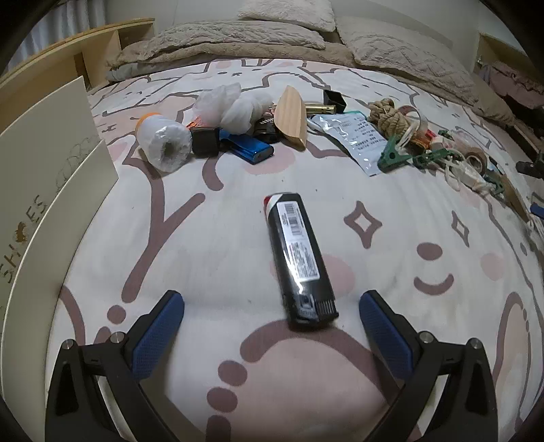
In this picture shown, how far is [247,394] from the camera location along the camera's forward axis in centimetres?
7.0

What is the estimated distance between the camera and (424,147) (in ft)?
0.558

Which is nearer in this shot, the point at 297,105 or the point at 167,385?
the point at 167,385

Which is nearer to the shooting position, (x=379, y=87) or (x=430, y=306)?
(x=430, y=306)

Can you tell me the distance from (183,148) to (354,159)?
0.151 meters

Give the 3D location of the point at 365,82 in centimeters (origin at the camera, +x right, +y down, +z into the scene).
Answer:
(23.1, -36.0, 36.5)

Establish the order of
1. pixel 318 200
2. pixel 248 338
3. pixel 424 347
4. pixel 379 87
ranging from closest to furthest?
pixel 424 347 < pixel 248 338 < pixel 318 200 < pixel 379 87

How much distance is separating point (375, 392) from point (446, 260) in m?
0.100

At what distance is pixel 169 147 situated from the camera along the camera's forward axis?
15.3 cm

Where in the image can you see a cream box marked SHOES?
(44,190)

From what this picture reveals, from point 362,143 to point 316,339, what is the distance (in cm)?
17.3

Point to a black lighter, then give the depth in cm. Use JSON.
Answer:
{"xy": [299, 258], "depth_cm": 10.2}

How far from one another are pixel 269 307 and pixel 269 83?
376 mm

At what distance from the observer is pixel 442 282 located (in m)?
0.096

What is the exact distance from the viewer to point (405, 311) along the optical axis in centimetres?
8.9

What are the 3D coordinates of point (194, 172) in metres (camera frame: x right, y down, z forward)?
(-0.061, -0.049, 0.158)

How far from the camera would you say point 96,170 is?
0.133 m

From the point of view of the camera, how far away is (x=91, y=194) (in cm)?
13.1

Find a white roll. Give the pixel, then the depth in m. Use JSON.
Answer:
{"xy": [167, 143], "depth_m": 0.149}

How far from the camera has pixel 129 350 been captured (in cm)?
5.5
